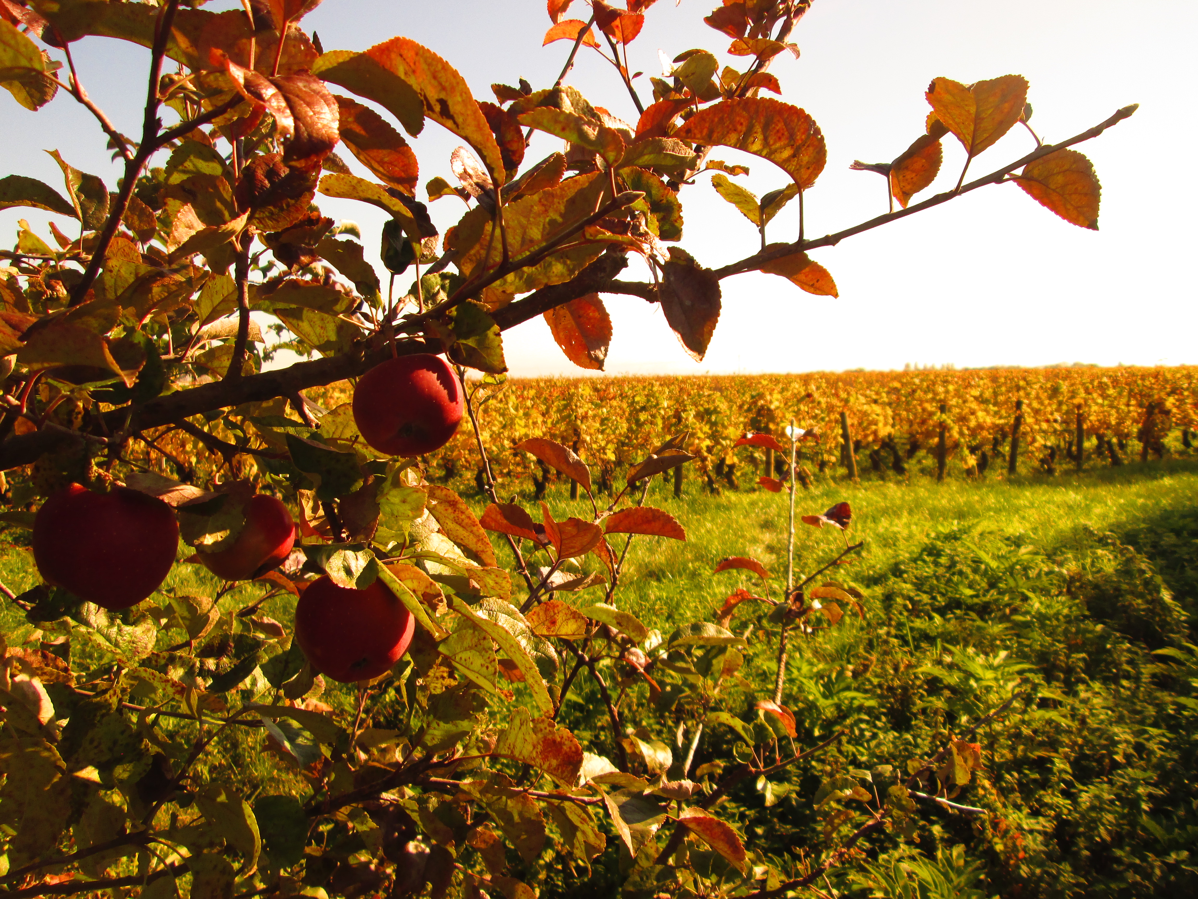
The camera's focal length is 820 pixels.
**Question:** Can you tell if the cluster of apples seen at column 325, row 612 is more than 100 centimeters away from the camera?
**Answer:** nope

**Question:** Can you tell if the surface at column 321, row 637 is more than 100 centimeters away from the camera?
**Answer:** nope

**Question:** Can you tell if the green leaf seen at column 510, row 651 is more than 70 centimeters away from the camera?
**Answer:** nope

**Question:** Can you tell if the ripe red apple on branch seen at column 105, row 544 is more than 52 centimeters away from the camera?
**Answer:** nope

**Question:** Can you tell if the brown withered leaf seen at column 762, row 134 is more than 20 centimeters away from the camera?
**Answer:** yep

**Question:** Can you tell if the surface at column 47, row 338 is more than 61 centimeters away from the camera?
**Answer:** nope

